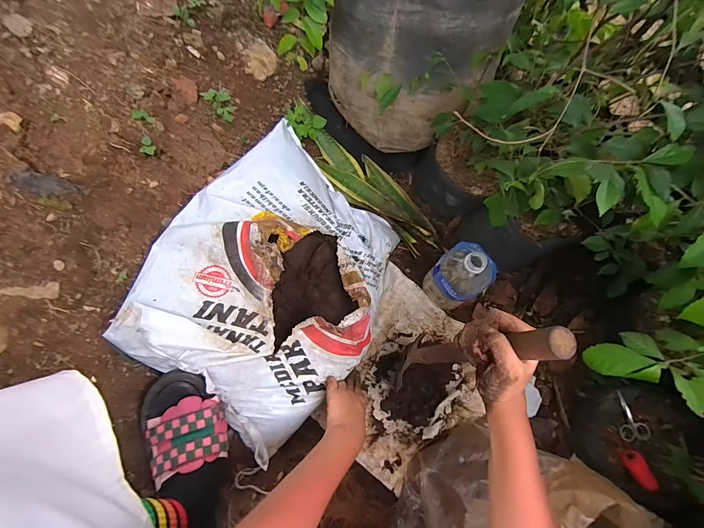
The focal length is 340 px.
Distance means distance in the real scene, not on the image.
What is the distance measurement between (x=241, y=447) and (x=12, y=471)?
1.097 ft

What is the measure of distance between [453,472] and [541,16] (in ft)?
2.760

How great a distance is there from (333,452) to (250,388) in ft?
0.592

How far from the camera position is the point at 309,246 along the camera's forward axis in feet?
2.006

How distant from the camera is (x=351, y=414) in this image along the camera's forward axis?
0.514 metres

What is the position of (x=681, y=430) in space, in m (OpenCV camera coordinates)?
(0.478, 0.242, 0.498)

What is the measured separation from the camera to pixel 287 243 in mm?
547

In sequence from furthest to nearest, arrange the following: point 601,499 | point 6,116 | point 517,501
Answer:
1. point 6,116
2. point 601,499
3. point 517,501

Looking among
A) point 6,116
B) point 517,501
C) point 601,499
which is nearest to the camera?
point 517,501

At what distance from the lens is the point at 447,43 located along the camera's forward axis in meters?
0.512

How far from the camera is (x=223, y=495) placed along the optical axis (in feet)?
1.807

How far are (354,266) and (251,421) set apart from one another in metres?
0.309

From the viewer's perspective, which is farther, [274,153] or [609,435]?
[274,153]

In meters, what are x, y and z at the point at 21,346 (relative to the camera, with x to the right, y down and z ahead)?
(-0.476, 0.118, 0.493)

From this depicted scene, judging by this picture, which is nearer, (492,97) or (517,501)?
(517,501)

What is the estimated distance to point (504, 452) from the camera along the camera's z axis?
1.081 feet

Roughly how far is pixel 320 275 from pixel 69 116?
45.1 centimetres

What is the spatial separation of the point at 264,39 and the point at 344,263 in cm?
53.0

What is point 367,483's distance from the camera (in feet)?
1.845

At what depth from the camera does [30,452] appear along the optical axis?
293 mm

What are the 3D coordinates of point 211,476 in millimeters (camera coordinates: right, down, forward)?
(-227, 343, 554)

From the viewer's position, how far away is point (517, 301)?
68.5cm
